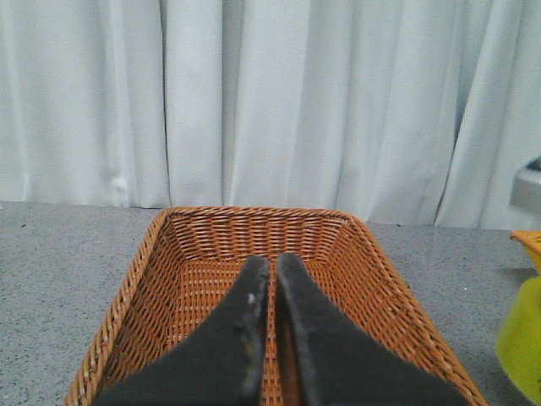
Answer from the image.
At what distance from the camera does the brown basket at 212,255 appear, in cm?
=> approx. 49.8 cm
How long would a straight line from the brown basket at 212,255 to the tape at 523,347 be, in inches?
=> approx. 12.7 in
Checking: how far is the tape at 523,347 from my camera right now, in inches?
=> approx. 11.5 in
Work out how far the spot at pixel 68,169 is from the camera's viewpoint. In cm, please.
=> approx. 63.6 cm
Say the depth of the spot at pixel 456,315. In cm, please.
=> approx. 45.4 cm
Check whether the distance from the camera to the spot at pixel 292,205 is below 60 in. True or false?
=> true
